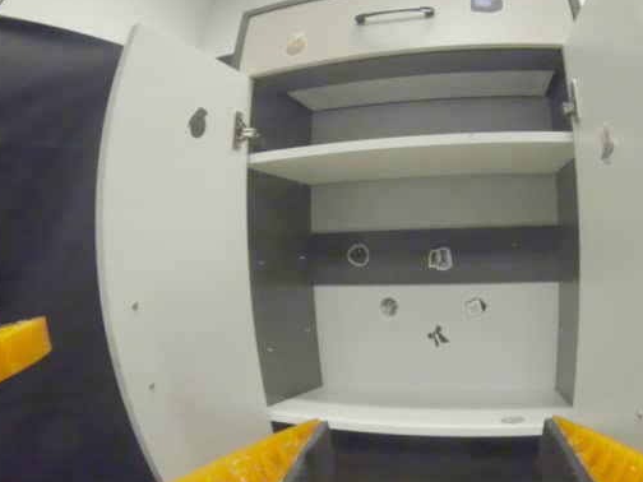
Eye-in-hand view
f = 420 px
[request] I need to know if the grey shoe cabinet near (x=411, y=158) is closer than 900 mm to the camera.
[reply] Yes
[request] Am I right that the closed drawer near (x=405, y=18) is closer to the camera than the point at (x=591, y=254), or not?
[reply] No
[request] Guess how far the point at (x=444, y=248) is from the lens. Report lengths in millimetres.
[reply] About 799 mm
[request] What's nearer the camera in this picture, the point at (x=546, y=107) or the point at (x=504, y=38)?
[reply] The point at (x=504, y=38)
